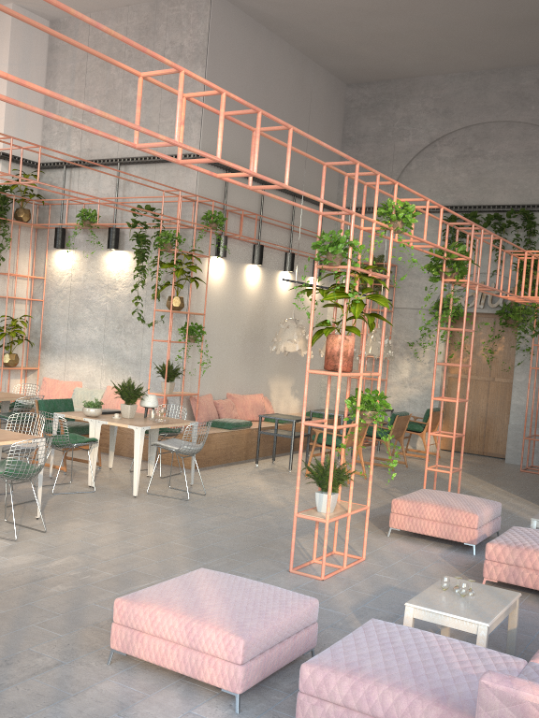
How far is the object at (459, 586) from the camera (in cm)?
545.1
